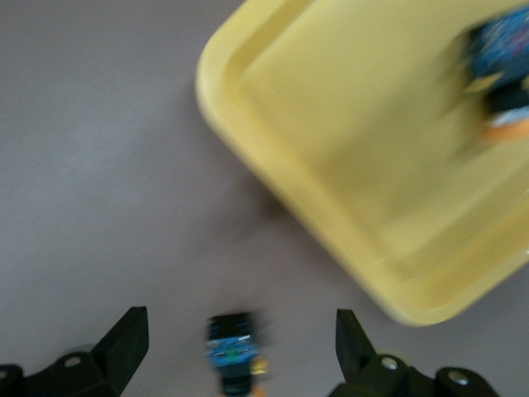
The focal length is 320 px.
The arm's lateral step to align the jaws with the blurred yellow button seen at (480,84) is 0.150 m right.
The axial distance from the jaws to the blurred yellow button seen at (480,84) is 0.055 m.
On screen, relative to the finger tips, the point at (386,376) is lower.
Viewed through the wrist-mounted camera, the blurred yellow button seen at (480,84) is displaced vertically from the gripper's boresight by 0.128 m up.
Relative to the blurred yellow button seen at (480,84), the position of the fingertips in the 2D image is lower.
